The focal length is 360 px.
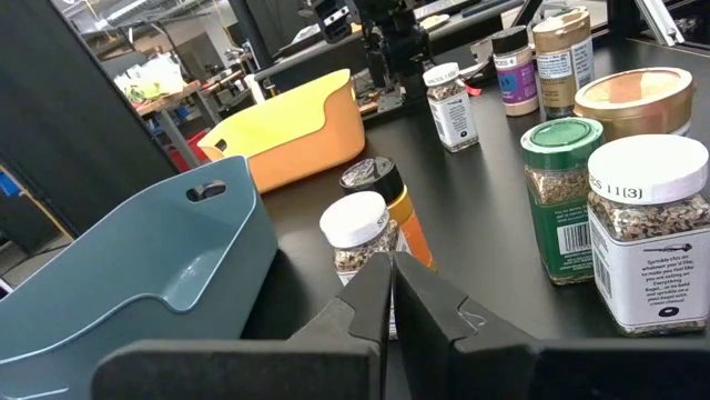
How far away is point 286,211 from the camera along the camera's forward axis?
0.537m

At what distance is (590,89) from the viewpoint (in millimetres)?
241

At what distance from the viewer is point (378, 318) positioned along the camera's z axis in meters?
0.065

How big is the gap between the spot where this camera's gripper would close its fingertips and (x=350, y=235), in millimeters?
111

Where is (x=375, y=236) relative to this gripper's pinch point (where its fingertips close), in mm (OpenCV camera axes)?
(1, 1, 113)

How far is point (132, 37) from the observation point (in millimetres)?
4530

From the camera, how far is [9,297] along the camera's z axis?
0.302m

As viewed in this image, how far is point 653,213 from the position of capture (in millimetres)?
159

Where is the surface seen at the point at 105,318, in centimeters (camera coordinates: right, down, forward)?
(-14.9, 6.8, 20.9)

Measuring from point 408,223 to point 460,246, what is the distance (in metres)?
0.078

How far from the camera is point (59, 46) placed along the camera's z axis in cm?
146.9

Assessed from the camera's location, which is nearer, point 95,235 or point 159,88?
point 95,235

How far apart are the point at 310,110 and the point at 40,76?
137.3 cm

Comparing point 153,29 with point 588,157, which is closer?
point 588,157

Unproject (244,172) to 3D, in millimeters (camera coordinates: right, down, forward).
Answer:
(-138, -37, 436)

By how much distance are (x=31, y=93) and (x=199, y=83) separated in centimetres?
209.5

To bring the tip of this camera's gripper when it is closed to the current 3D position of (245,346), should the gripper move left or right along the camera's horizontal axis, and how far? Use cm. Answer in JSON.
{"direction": "left", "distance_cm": 2.1}

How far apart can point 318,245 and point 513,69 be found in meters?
0.345

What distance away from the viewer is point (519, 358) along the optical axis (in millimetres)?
38

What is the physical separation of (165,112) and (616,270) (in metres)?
3.318

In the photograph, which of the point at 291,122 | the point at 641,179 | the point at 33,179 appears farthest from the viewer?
the point at 33,179

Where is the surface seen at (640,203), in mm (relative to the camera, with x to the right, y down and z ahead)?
(124, 0, 156)

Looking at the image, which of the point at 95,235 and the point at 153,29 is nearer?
the point at 95,235

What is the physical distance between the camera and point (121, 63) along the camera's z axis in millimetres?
3304

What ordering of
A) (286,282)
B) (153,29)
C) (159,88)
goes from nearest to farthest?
1. (286,282)
2. (159,88)
3. (153,29)

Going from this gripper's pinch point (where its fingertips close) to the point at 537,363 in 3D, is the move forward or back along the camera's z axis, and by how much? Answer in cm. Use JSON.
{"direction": "back", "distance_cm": 7.5}

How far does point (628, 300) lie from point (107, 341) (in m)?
0.294
